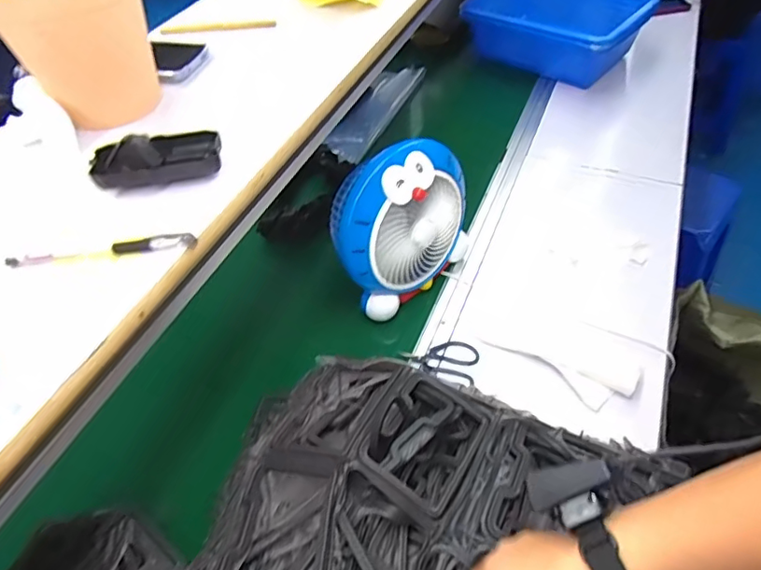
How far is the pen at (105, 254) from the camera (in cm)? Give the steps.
Opposite edges: (6, 265), (197, 238)
Real size parallel to the image plane ≈ 15.3 cm
Size in the image = sqrt((197 - 6)^2 + (265 - 238)^2) = 193 px
Focal length ≈ 550 px
Depth = focal length * real size / size in the image = 550 * 15.3 / 193 = 43.6 cm
